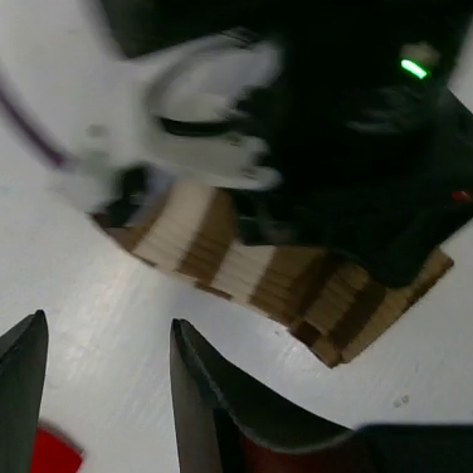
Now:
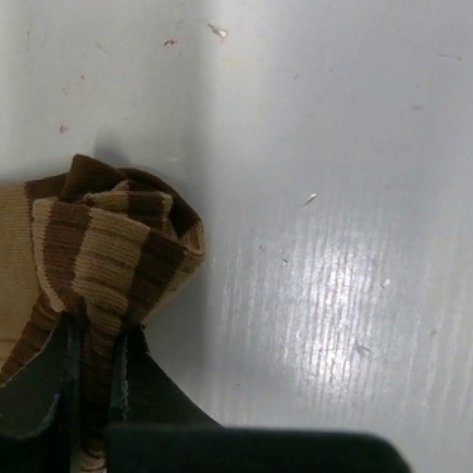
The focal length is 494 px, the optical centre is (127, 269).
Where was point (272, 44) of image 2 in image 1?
out of view
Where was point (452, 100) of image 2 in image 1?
out of view
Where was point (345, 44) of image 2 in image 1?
out of view
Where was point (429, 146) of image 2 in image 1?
out of view
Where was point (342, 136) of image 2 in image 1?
out of view
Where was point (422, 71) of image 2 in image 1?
out of view
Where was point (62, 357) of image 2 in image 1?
on the gripper
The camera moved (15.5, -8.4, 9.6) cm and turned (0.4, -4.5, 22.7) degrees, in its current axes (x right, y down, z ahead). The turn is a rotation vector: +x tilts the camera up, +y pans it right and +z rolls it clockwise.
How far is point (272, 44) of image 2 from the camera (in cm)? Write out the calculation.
Match in image 1: out of view, so can't triangulate
Estimated depth ≈ 14.5 cm
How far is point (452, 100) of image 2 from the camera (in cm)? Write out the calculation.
Match in image 1: out of view, so can't triangulate
Estimated depth ≈ 13.8 cm
